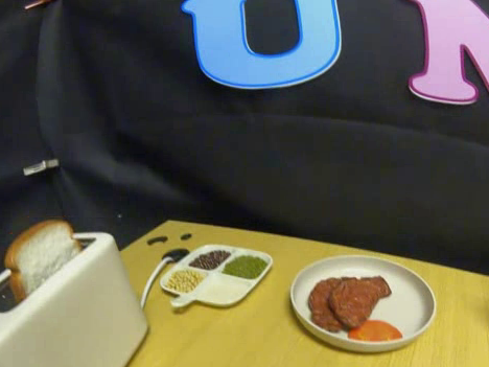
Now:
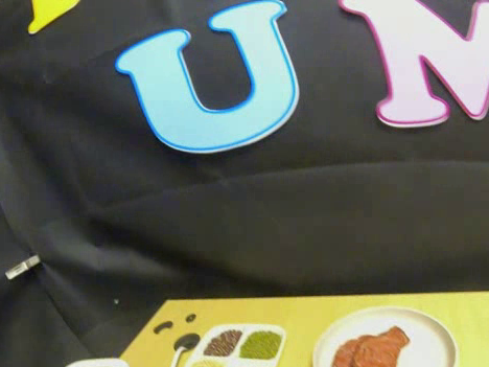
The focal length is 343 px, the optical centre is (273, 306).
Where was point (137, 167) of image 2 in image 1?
[175, 93]
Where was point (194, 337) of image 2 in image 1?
[184, 251]
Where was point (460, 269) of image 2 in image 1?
[455, 245]
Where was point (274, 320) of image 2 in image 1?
[264, 249]
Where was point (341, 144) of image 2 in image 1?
[370, 103]
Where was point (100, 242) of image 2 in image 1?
[121, 156]
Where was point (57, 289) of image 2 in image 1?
[68, 193]
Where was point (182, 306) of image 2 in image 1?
[180, 227]
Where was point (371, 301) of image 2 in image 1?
[362, 252]
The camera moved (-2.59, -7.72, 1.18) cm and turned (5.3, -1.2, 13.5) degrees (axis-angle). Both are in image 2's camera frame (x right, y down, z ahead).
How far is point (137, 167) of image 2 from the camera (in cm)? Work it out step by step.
In image 1: (175, 93)
Lens distortion: too large to triangulate
Depth by eye ≈ 60.2 cm
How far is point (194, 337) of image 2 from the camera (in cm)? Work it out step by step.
In image 1: (184, 251)
Lens distortion: too large to triangulate
Depth by eye ≈ 63.6 cm
